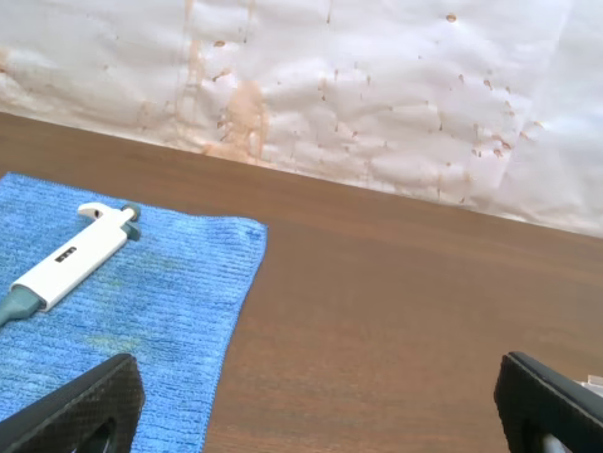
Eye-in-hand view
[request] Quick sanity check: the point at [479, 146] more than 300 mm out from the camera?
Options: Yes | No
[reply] Yes
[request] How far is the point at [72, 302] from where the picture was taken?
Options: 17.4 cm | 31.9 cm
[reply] 31.9 cm
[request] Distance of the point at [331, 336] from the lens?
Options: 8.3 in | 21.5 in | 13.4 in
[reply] 13.4 in
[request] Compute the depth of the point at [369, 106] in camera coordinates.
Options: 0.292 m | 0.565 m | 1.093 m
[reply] 0.565 m
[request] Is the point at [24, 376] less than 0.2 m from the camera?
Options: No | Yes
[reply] No
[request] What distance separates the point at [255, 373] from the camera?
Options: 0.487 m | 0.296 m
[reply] 0.296 m
